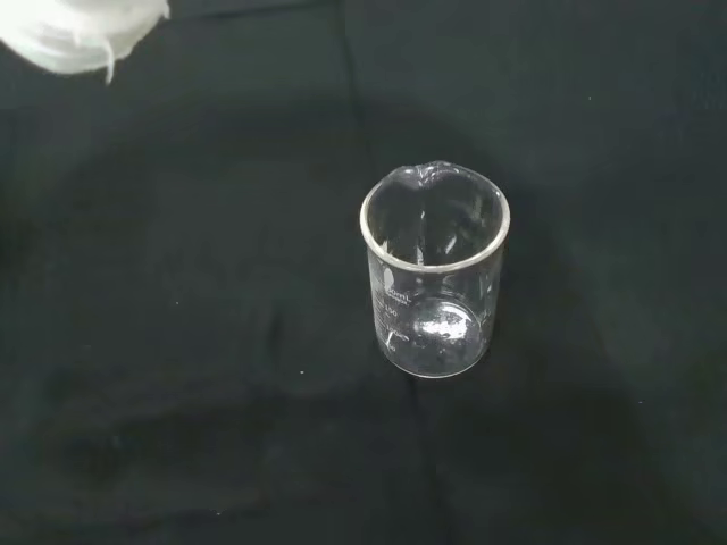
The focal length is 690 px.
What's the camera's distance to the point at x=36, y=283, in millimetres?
423 mm.
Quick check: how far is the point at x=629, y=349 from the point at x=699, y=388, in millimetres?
39 mm.
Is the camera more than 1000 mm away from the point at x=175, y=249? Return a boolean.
False
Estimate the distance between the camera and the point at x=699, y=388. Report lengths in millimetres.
364 mm.
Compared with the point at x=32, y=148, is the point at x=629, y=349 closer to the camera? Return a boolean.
True
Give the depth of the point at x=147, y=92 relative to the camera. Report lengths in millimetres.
522 mm.
